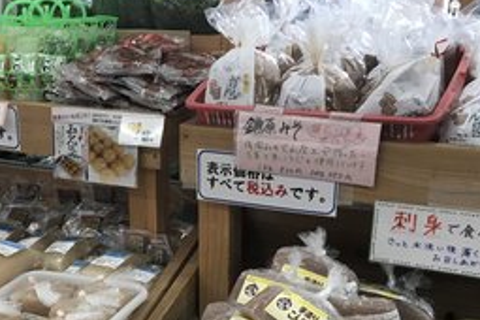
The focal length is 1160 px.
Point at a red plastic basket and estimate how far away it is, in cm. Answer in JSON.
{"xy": [390, 123], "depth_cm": 169.6}
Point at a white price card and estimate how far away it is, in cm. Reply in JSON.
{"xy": [467, 243], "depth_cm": 171.5}
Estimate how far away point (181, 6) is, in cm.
226.5
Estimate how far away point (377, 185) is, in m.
1.730
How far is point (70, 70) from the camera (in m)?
2.019
